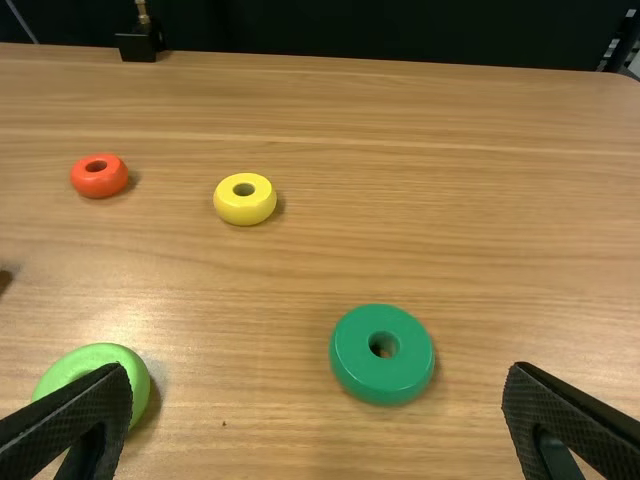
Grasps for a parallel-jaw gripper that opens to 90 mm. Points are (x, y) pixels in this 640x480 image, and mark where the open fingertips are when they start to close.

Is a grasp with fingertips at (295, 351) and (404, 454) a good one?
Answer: No

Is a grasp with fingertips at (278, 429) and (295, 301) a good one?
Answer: No

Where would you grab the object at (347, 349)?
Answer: [[314, 336], [448, 386]]

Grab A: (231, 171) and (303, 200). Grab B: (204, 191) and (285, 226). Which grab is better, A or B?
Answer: B

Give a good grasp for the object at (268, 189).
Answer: [[201, 209], [289, 201]]

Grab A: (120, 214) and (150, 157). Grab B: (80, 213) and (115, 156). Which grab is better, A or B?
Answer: B

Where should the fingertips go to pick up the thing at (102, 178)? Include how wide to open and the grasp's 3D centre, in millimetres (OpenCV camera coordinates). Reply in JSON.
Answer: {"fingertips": [[61, 195], [142, 171]], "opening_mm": 65, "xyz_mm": [-177, -50, 324]}

